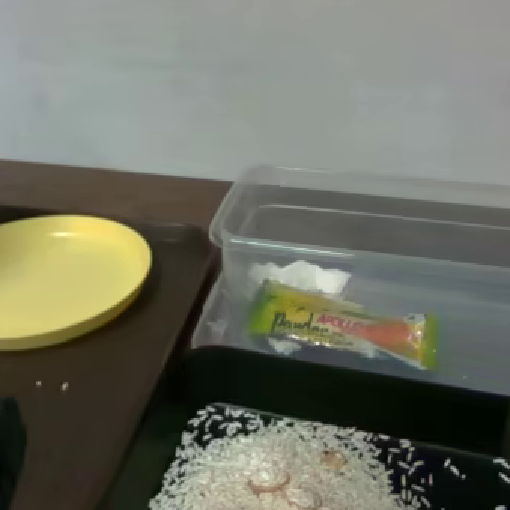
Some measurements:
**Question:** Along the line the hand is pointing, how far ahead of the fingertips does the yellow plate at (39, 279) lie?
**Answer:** Around 11.8 in to go.

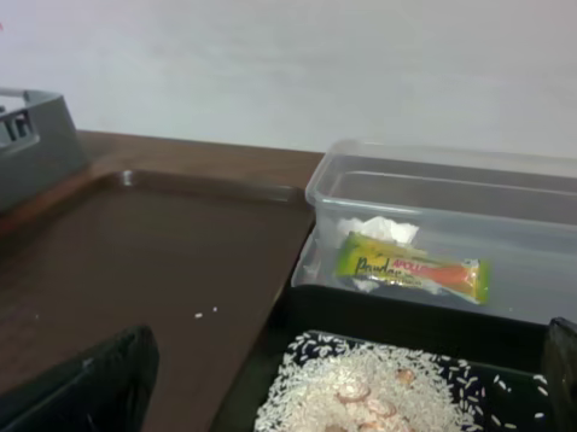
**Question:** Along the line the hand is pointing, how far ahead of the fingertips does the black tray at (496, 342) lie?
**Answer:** Around 5.6 in to go.

